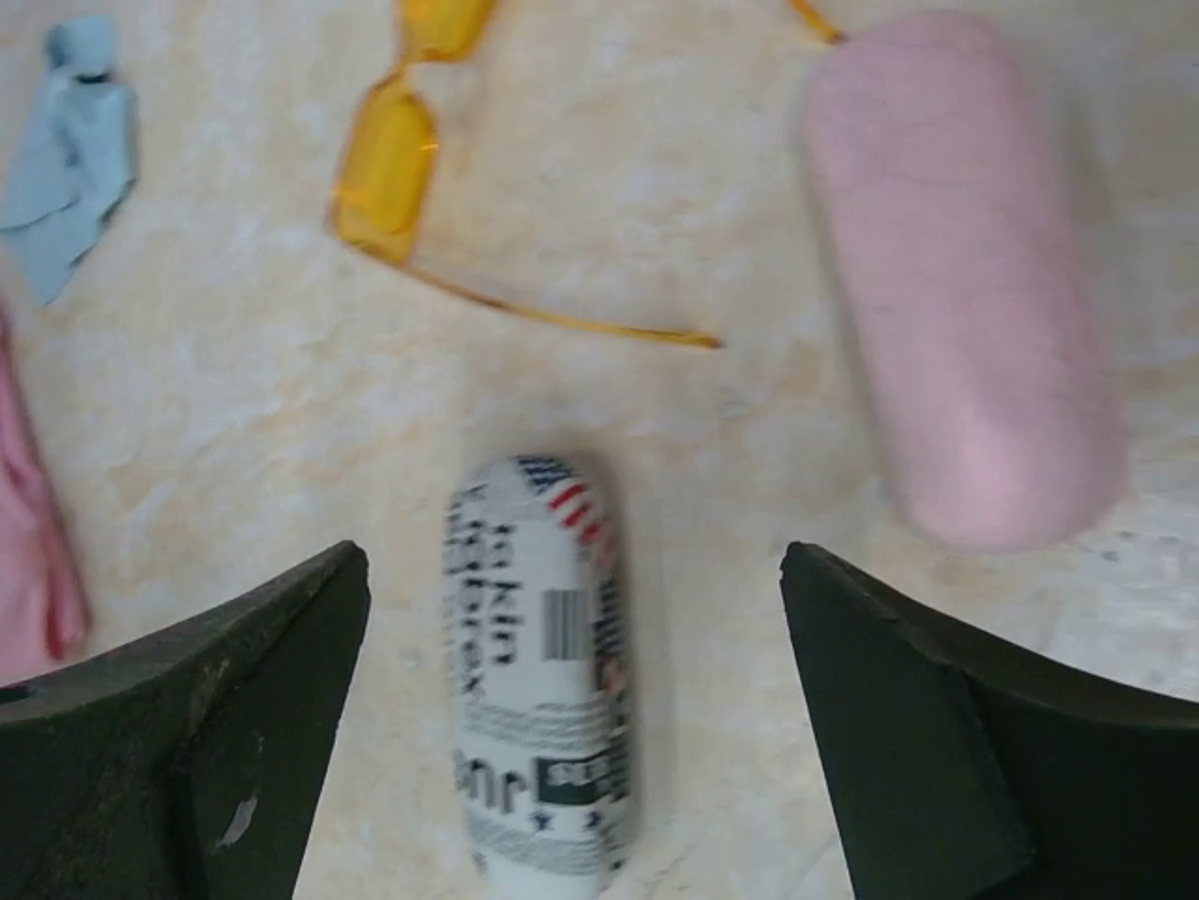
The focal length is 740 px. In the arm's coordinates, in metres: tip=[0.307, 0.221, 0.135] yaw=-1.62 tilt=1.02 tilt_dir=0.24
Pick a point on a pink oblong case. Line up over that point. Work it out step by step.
Pink oblong case: pixel (939, 186)
Where the gripper would land: (728, 541)
Gap right in the picture ~ 0.070 m
Gap up in the picture ~ 0.099 m
Picture right, in the arm's axes = (cos(yaw), sin(yaw)) = (cos(-1.62), sin(-1.62)) = (-0.049, -0.999)
Picture up, in the arm's axes = (-sin(yaw), cos(yaw)) = (0.999, -0.049)
Move = gap right * picture right + gap up * picture up = 0.070 * (-0.049, -0.999) + 0.099 * (0.999, -0.049) = (0.095, -0.075) m
New position = tip + move = (0.307, 0.221) + (0.095, -0.075) = (0.402, 0.146) m
Length of the move = sqrt(0.095**2 + (-0.075)**2) = 0.121 m
Lined up to begin with (within 0.02 m)? 0.121 >= 0.02, so no
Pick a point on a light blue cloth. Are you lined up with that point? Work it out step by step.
Light blue cloth: pixel (72, 167)
Where the gripper would land: (728, 541)
Gap right in the picture ~ -0.369 m
Gap up in the picture ~ 0.202 m
Picture right, in the arm's axes = (cos(yaw), sin(yaw)) = (cos(-1.62), sin(-1.62)) = (-0.049, -0.999)
Picture up, in the arm's axes = (-sin(yaw), cos(yaw)) = (0.999, -0.049)
Move = gap right * picture right + gap up * picture up = -0.369 * (-0.049, -0.999) + 0.202 * (0.999, -0.049) = (0.220, 0.359) m
New position = tip + move = (0.307, 0.221) + (0.220, 0.359) = (0.527, 0.580) m
Length of the move = sqrt(0.220**2 + 0.359**2) = 0.421 m
Lined up (within 0.02 m)? 0.421 >= 0.02, so no
